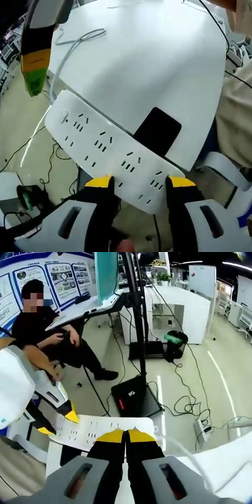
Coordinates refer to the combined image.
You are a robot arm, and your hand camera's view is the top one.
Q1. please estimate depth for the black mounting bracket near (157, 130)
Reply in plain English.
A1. 14.3 centimeters from the camera.

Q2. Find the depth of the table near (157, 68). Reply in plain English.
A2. The camera is 17.2 centimeters from the table near (157, 68).

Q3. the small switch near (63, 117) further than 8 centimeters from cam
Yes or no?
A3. Yes.

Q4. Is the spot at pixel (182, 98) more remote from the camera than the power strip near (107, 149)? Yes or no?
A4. Yes.

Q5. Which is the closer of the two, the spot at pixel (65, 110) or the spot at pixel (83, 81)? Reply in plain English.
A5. Going with the spot at pixel (65, 110).

